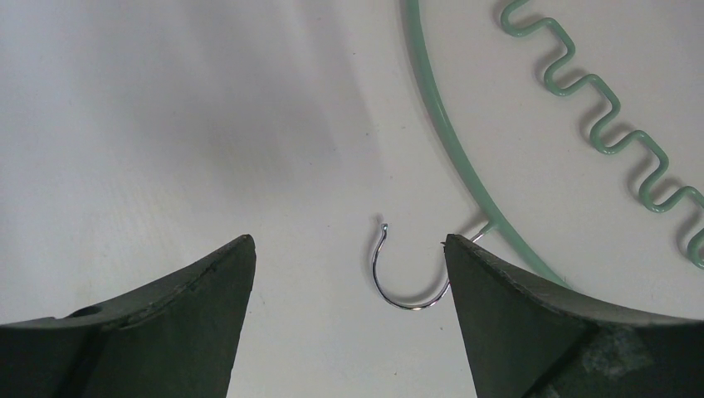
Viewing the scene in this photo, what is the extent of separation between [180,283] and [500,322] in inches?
3.35

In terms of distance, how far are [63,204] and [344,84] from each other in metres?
0.181

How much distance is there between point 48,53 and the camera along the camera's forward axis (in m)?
0.214

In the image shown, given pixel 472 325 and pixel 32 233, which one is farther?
pixel 32 233

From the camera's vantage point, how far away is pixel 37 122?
209 millimetres

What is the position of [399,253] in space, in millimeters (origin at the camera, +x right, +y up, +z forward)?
(28, -32, 216)

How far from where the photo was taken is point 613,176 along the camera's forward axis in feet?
0.756

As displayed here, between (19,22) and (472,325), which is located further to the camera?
(19,22)

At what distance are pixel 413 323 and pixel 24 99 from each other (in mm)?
267

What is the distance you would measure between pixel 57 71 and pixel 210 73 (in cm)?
9.0

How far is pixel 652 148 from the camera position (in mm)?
234

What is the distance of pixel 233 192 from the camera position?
213 millimetres

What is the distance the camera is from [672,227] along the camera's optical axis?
0.752 ft

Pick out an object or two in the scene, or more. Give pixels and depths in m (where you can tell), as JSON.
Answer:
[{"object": "teal hanger", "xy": [442, 123]}, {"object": "metal hook", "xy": [402, 306], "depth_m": 0.212}]

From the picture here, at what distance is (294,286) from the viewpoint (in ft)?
0.687

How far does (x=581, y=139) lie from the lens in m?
0.232

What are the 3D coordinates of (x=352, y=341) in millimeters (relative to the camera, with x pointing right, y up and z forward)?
(-1, -82, 208)

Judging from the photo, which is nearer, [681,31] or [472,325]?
[472,325]
